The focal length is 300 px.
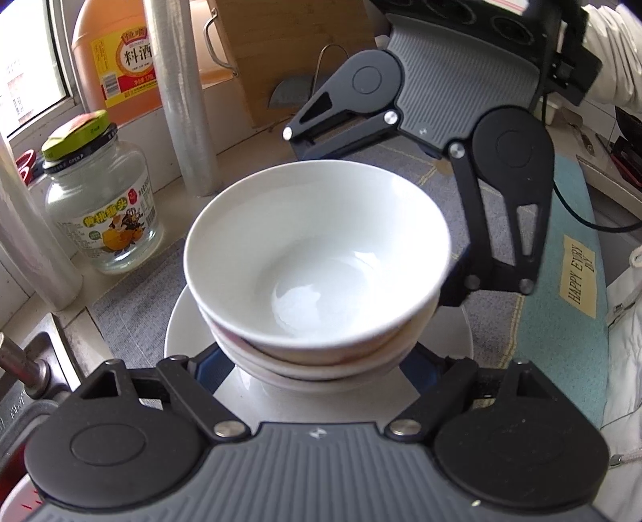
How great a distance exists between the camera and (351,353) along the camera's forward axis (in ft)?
0.280

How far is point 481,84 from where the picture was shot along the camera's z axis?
10.7 cm

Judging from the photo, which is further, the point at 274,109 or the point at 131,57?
the point at 274,109

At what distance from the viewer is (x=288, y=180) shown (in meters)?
0.149

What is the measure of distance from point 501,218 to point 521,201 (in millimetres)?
233

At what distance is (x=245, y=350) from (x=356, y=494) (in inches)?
2.26

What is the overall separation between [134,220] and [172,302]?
91 mm

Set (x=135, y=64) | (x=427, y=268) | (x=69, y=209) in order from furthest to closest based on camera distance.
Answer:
(x=135, y=64) > (x=69, y=209) > (x=427, y=268)

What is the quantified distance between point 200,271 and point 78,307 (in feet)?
0.774

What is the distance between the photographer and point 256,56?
309mm

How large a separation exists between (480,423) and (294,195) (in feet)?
0.436

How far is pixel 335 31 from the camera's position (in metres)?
0.394

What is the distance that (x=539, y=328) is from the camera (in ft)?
0.674

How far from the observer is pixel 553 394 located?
61 millimetres

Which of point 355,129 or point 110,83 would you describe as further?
point 110,83

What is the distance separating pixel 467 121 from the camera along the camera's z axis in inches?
4.62

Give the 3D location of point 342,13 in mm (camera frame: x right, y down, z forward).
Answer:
(45, -467, 393)

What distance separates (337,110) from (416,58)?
0.055m

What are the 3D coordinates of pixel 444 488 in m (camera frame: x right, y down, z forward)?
(0.024, 0.041, 0.041)

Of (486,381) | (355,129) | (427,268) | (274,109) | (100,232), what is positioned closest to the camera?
(486,381)

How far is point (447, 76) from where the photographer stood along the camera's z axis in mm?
115

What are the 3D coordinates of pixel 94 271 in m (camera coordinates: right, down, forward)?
(-0.247, 0.003, 0.262)

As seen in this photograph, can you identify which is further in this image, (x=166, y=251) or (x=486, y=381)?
(x=166, y=251)
